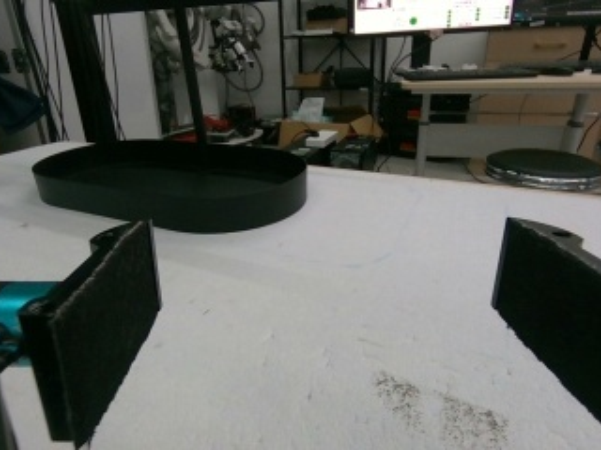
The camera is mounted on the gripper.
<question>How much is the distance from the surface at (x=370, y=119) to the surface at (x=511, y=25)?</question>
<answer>50.4 in.</answer>
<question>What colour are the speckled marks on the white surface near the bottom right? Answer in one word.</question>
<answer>Dark</answer>
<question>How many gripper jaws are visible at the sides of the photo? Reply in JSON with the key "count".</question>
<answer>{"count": 2}</answer>
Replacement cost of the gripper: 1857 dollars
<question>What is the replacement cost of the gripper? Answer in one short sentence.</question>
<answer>The replacement cost of the gripper is 1857 dollars.</answer>
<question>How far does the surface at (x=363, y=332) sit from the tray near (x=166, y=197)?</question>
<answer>7.4 in.</answer>
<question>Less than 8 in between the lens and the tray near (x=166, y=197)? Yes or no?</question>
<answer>No.</answer>
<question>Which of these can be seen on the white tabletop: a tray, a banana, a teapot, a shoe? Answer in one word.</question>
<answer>Tray</answer>
